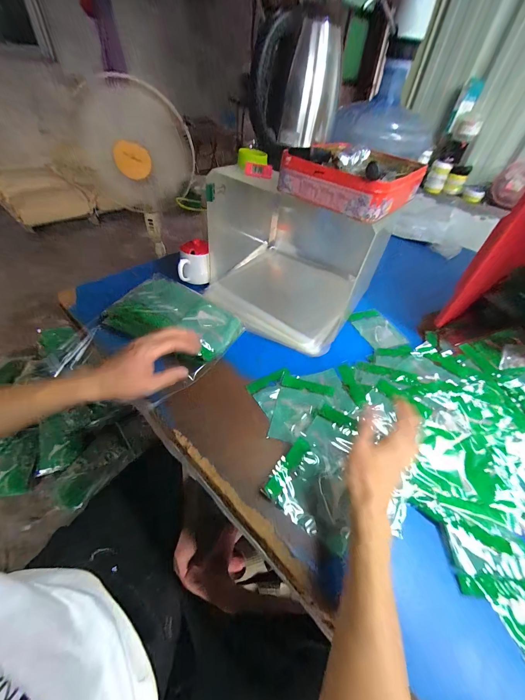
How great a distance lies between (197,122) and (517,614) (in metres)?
1.66

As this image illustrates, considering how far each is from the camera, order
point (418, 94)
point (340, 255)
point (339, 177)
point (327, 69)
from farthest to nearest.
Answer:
point (418, 94) → point (340, 255) → point (327, 69) → point (339, 177)

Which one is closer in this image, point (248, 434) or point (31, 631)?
point (31, 631)

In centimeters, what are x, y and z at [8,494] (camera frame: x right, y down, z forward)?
(-91.0, 51.7, 97.9)

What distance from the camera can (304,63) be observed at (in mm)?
479

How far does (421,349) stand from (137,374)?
1.837ft

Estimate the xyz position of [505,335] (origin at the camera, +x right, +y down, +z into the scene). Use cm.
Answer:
(51.6, -3.0, 58.1)

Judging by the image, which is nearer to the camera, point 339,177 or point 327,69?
point 339,177

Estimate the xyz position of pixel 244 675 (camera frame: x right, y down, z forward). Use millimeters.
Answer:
(-29, 519, 436)

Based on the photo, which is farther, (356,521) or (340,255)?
(340,255)

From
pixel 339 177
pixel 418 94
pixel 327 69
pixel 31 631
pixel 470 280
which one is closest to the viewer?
pixel 31 631

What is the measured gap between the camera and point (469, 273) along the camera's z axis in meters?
0.57

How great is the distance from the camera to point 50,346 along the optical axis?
1.39 meters

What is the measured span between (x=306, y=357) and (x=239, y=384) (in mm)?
164

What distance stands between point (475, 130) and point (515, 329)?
736 millimetres

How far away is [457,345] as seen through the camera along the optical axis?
61.0cm

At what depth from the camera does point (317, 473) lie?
0.42 meters

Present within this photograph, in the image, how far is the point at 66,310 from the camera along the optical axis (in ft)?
2.14

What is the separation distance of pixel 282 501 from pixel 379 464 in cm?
14.7

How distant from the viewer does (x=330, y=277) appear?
85.8 cm

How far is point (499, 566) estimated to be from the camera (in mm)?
364

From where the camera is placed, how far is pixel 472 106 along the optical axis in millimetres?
893

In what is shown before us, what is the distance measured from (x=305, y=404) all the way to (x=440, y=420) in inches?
9.29
